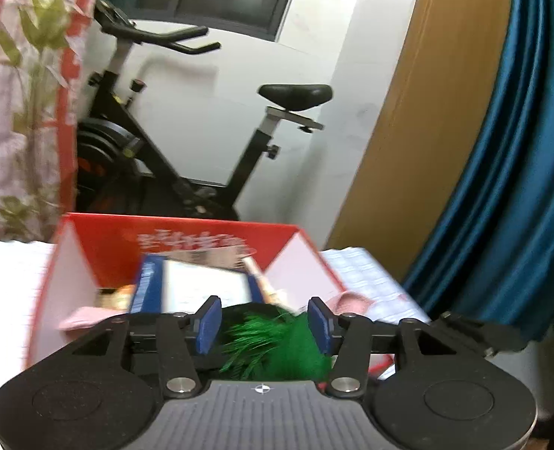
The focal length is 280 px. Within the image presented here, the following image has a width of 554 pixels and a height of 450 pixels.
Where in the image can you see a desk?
(4, 282)

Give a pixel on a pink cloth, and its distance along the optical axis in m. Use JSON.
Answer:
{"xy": [351, 303], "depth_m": 0.279}

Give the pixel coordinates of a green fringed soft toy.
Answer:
(280,348)

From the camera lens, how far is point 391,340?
8.7cm

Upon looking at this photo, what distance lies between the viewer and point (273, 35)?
40.00 inches

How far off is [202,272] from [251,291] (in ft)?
0.187

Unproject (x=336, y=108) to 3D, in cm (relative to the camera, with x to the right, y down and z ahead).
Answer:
(23.7, -45.5, 101.5)

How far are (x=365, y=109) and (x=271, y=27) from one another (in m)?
0.643

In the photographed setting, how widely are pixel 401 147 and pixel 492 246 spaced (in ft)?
1.198

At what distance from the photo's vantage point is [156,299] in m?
0.228

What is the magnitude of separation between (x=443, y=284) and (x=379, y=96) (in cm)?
61.5

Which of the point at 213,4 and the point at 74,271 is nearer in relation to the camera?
the point at 74,271

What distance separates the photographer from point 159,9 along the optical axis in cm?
91.8

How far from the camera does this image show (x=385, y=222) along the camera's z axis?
28.93 inches

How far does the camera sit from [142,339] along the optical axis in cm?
8.3

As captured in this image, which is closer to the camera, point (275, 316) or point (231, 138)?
point (275, 316)

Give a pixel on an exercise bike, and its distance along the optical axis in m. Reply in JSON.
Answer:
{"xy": [245, 169], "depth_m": 0.951}

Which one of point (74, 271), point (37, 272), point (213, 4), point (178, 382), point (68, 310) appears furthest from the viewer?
point (213, 4)

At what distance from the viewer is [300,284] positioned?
34.5 cm

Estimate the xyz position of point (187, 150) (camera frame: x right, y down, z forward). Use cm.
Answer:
(-38.8, -33.2, 115.8)

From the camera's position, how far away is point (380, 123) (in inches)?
25.45

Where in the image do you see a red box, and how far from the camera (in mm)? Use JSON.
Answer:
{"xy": [179, 231], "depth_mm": 318}

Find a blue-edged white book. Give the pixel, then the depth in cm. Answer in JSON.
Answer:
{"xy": [194, 286], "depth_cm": 26.4}
